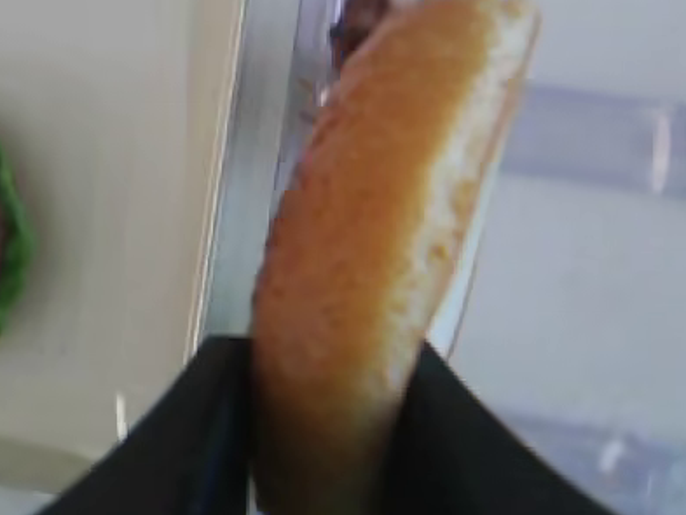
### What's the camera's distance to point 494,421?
3.7 inches

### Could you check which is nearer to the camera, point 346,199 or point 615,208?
Point 346,199

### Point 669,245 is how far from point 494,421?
9.2 inches

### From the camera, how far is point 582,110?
11.8 inches

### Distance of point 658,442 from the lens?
12.4 inches

